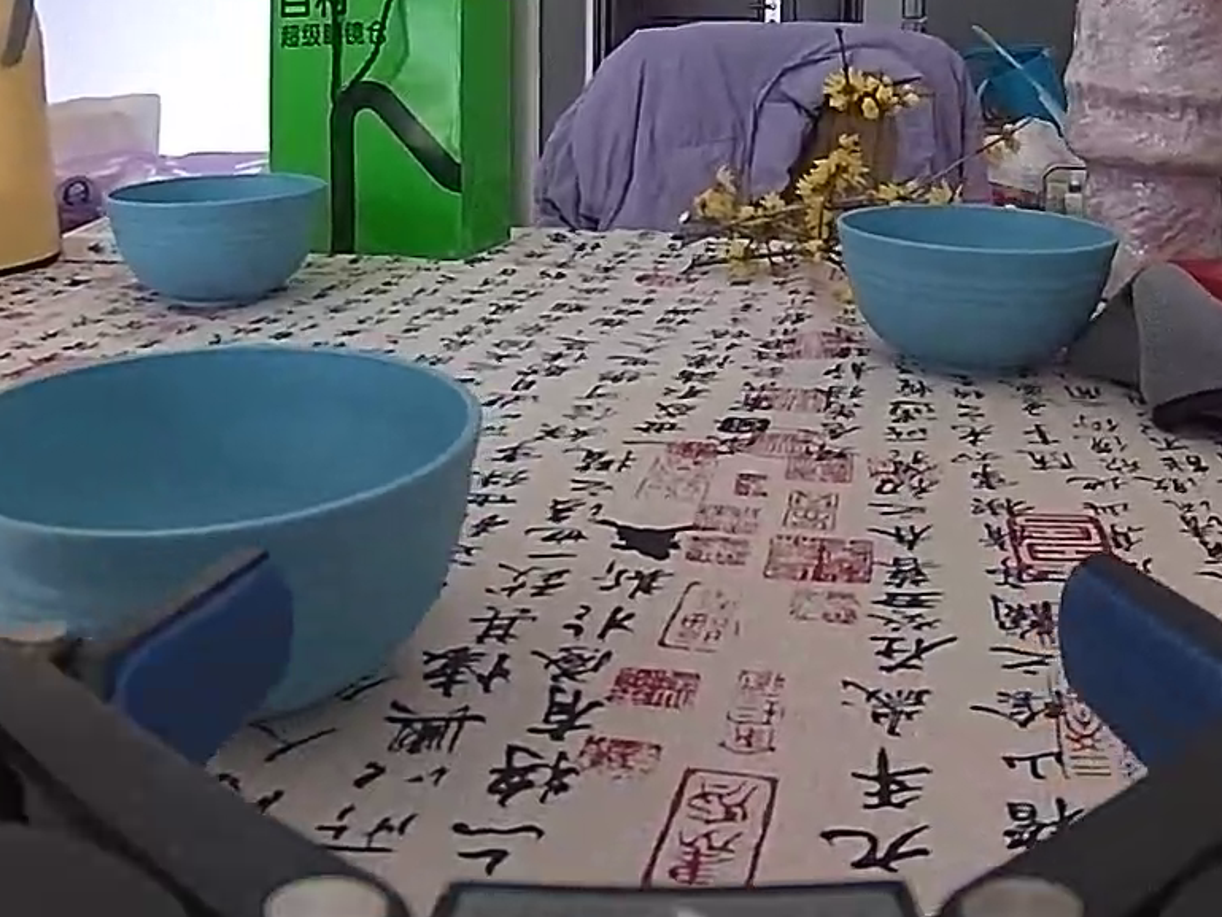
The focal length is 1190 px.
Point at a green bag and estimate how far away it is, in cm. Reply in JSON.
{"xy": [390, 0], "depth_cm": 85.1}
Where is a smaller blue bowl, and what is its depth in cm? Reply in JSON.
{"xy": [196, 237], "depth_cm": 67.0}
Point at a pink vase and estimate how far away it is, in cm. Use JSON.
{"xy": [1167, 23], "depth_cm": 70.2}
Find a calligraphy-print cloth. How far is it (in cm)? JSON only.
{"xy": [742, 625], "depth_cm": 33.7}
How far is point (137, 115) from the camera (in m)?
0.971
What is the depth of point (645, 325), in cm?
69.1
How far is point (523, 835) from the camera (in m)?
0.238
